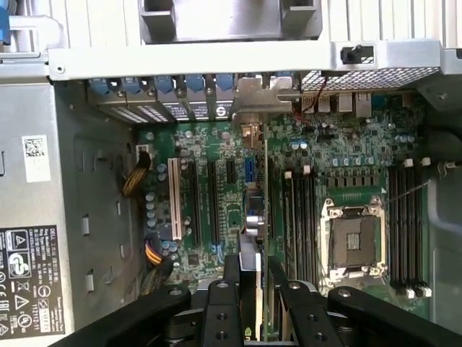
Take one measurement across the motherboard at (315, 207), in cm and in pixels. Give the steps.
Actual size ~ 31.8 cm
Edges: (144, 212), (425, 205)
Size in the image = sqrt((425 - 144)**2 + (212 - 205)**2) = 281 px
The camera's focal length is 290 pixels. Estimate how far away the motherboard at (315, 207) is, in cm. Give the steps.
Depth = focal length * actual size / size in the image = 290 * 31.8 / 281 = 32.8 cm
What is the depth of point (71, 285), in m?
0.16
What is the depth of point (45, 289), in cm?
16.2
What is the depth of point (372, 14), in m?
0.34
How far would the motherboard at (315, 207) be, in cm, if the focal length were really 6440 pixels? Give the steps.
Depth = focal length * actual size / size in the image = 6440 * 31.8 / 281 = 728.8 cm
